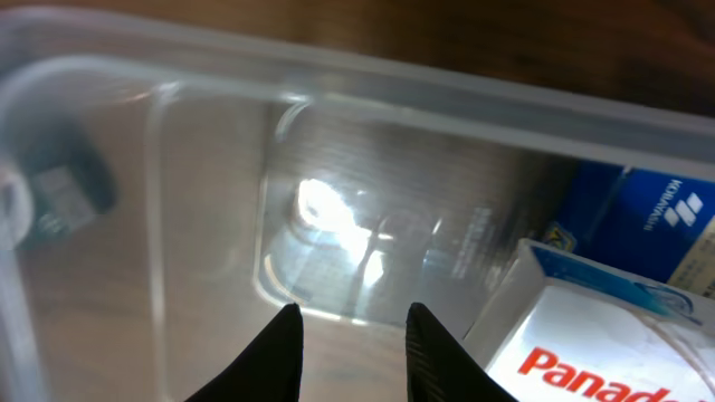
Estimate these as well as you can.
camera to the container near (x=244, y=174) distance pls
[a] 7.9 centimetres [b] 15.2 centimetres
b
Should the end effector go left or right so it's aligned with the container near (x=244, y=174)?
[a] right [b] left
b
How much higher or lower than the tool line is the container near (x=244, y=174), as seen by the wrist camera?
up 1.7 centimetres
